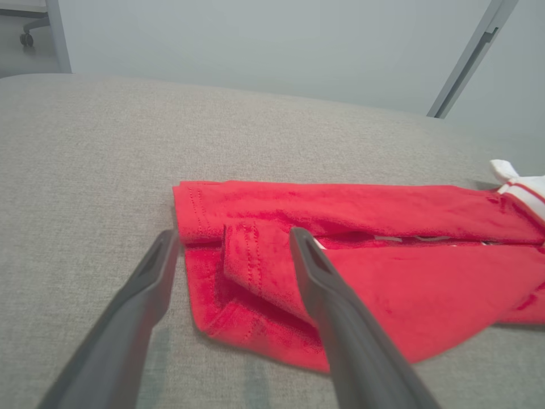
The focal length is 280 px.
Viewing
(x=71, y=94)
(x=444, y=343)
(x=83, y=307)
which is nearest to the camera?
(x=83, y=307)

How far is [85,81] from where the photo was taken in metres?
0.317

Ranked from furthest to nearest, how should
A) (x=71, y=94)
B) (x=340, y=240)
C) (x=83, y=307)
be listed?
(x=71, y=94)
(x=340, y=240)
(x=83, y=307)

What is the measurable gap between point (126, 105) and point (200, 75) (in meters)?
0.421

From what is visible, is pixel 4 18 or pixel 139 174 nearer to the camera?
pixel 139 174

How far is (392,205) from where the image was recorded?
0.719 feet

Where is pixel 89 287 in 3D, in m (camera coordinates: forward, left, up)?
(0.142, 0.100, -0.046)

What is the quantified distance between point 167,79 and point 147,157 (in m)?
0.526

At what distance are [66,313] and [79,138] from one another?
16.7cm

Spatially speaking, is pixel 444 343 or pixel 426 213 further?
pixel 426 213

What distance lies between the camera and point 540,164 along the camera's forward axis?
38.9 centimetres

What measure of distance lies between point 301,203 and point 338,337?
0.136m

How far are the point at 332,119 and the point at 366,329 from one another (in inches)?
13.26

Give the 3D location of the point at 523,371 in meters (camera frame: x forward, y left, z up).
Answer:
(0.178, -0.150, -0.100)

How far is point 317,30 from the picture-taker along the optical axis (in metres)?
0.626

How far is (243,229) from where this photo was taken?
16.1 cm

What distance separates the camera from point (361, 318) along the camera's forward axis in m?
0.070

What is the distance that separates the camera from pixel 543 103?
0.825 meters

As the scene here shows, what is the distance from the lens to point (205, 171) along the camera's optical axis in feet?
0.750

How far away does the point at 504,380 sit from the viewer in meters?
0.172

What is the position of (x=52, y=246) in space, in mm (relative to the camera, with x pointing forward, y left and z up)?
(152, 132, -26)

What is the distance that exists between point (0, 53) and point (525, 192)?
2163 mm
